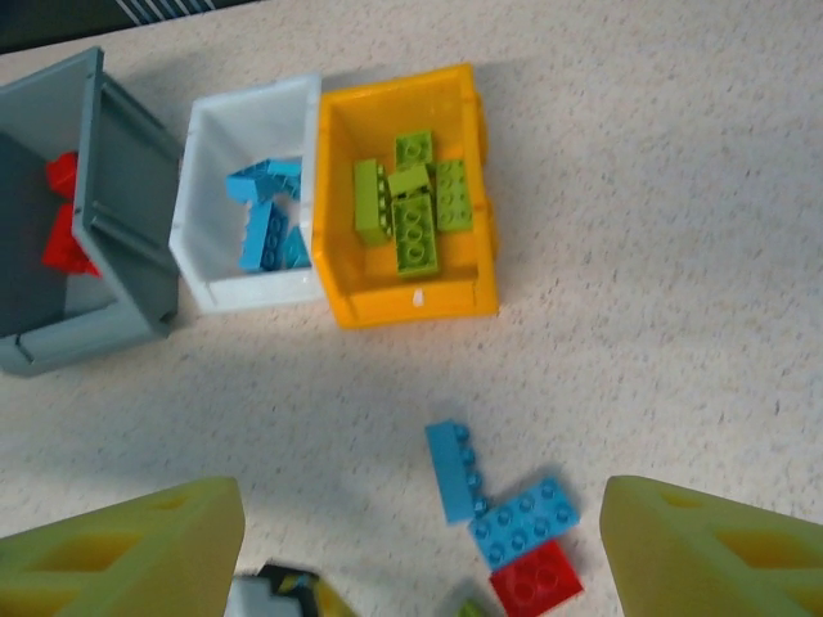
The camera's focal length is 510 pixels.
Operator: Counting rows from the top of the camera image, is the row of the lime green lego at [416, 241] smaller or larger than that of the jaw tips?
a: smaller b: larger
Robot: a: smaller
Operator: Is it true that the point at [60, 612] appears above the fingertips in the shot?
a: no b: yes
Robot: a: no
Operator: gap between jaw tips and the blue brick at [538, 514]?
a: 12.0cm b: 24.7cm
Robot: b: 24.7cm
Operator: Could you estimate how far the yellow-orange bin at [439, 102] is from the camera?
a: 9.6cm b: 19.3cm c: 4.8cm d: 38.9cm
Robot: d: 38.9cm
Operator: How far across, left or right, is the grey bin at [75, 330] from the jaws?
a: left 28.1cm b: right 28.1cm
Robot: a: left 28.1cm
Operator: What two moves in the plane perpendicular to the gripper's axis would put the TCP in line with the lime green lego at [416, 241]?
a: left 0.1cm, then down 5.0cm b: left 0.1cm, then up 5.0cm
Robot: a: left 0.1cm, then down 5.0cm
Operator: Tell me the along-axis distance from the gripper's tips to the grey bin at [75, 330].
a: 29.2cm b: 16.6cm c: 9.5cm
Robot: a: 29.2cm
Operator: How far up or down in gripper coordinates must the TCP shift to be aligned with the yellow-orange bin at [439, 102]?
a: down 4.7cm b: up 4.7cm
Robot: b: up 4.7cm
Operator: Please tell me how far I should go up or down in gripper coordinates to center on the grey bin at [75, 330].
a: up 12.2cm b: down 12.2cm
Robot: b: down 12.2cm
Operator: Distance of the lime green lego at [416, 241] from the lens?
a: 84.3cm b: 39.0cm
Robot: b: 39.0cm
